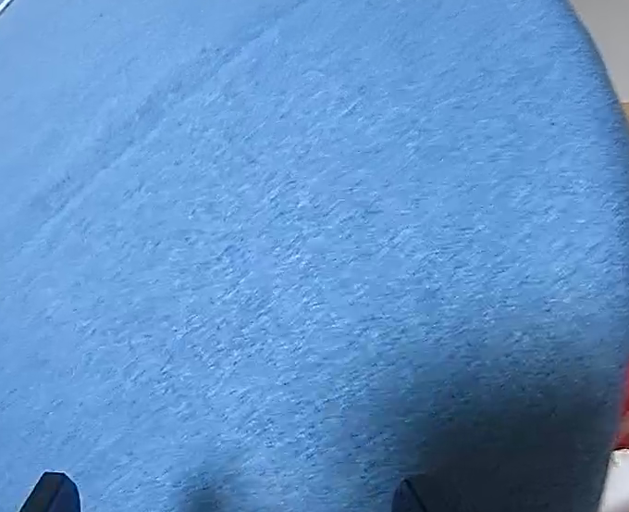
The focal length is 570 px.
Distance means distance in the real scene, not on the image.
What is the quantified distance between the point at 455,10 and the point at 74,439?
24.0cm

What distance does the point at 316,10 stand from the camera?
27.2cm

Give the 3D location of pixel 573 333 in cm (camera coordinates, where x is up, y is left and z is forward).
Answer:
(-1.9, -7.3, 14.7)

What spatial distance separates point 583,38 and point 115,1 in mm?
349

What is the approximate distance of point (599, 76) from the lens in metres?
0.189

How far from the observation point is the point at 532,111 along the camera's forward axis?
0.620 feet

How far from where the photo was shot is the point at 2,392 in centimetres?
22.8

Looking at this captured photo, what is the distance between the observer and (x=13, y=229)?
0.961 ft

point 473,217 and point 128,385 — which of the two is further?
point 128,385

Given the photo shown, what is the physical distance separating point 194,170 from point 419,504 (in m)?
0.183

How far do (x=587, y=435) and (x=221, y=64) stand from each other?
23.8cm

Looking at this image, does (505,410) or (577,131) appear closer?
(505,410)

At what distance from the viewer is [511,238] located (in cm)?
16.9

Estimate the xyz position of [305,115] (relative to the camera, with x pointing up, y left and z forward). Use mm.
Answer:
(59, 3, 233)

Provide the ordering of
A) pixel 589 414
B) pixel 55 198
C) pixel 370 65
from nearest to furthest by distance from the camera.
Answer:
1. pixel 589 414
2. pixel 370 65
3. pixel 55 198

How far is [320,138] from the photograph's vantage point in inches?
8.76

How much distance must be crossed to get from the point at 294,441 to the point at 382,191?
90 mm

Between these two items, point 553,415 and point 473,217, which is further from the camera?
point 473,217

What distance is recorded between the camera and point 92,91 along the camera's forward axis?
332mm

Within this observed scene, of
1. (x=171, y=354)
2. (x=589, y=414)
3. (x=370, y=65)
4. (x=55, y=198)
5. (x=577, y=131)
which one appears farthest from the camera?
(x=55, y=198)

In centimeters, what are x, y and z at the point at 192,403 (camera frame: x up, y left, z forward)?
(-5.0, 4.1, 18.4)

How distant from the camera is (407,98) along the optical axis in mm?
215

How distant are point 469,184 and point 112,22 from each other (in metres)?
0.315
